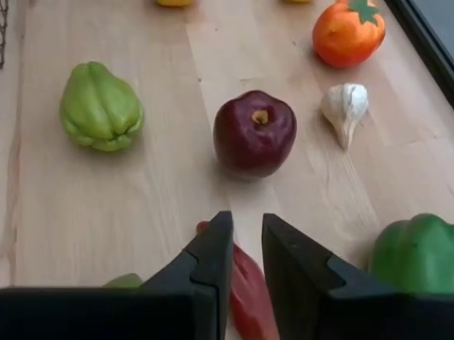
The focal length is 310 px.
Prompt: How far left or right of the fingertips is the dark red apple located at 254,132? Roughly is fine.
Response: Taken left-right from the claw, the dark red apple located at 254,132 is located 14 mm right.

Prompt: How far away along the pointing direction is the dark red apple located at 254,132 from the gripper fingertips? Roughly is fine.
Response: The along-axis distance from the fingertips to the dark red apple located at 254,132 works out to 138 mm.

